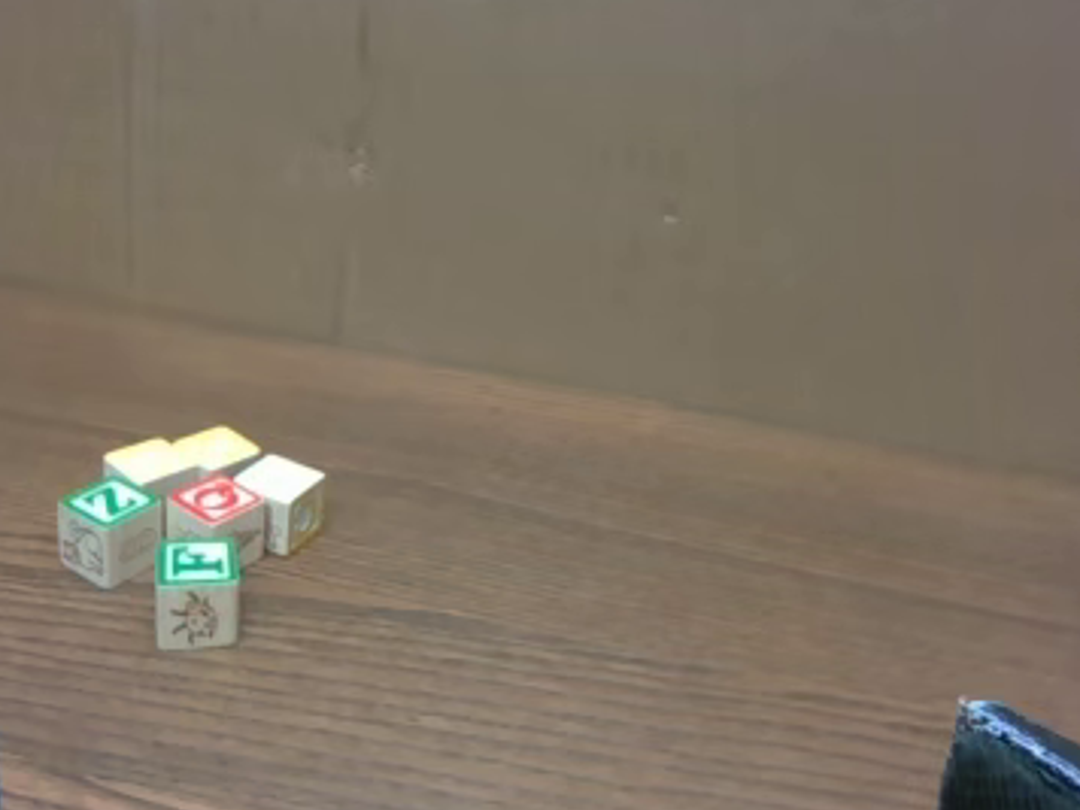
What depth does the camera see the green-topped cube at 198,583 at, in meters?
Depth: 0.370 m.
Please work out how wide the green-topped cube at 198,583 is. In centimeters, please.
Around 3.0 cm, I'd say.
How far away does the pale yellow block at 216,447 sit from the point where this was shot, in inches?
I'd estimate 18.2 in.
